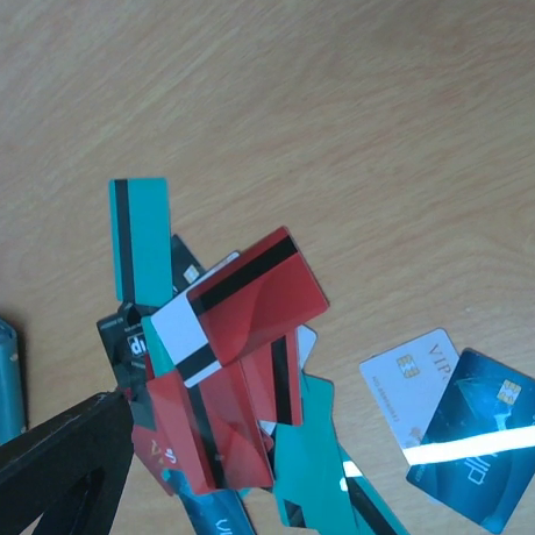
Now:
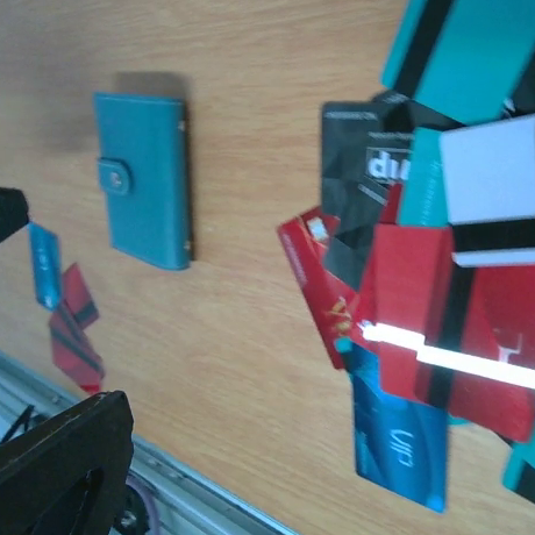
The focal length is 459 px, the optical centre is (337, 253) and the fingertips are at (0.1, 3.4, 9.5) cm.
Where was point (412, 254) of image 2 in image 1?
[167, 393]
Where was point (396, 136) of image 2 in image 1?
[136, 326]
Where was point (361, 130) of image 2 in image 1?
[120, 330]
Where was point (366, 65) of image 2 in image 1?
[108, 293]
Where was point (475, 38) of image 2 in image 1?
[147, 261]
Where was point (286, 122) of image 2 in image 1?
[83, 340]
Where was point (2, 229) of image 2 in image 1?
out of view
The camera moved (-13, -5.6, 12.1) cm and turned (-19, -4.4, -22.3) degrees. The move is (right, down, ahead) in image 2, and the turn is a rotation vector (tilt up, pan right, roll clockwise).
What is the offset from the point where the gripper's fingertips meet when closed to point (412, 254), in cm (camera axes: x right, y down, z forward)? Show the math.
Match in image 1: (167, 393)
Lens distortion: small
With the camera's turn undone = (167, 393) rotated by (19, 4.4, 22.3) degrees = (199, 175)
Parallax in x = 199 − 412 = -213 px
Pixels from centre = 199 − 337 = -138 px
Depth = (focal length × move right − pixels from centre × move ahead) / parallax = (459 × (-13) − (-138) × 12.1) / (-213) = (-5967 − (-1669.8)) / (-213) = -4297.2 / (-213) = 20.2 cm
Right of the camera = (x − centre x) × depth / focal length = (412 − 337) × 20.2 / 459 = 3.3 cm
Down from the camera = (y − centre y) × depth / focal length = (254 − 253) × 20.2 / 459 = 0.0 cm
Offset = (right, down, depth) − fingertips = (3.3, 0.0, 20.2) − (0.1, 3.4, 9.5) = (3.2, -3.4, 10.7) cm
Between the fingers? no
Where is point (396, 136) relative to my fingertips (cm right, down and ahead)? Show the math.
Match in image 1: (136, 326)
Lens distortion: small
With the camera's turn undone = (136, 326) rotated by (19, 4.4, 22.3) degrees = (188, 101)
Parallax in x = 188 − 396 = -208 px
Pixels from centre = 188 − 337 = -149 px
Depth = (focal length × move right − pixels from centre × move ahead) / parallax = (459 × (-13) − (-149) × 12.1) / (-208) = (-5967 − (-1802.9)) / (-208) = -4164.1 / (-208) = 20.0 cm
Right of the camera = (x − centre x) × depth / focal length = (396 − 337) × 20.0 / 459 = 2.6 cm
Down from the camera = (y − centre y) × depth / focal length = (136 − 253) × 20.0 / 459 = -5.1 cm
Offset = (right, down, depth) − fingertips = (2.6, -5.1, 20.0) − (0.1, 3.4, 9.5) = (2.5, -8.5, 10.5) cm
Between the fingers? no
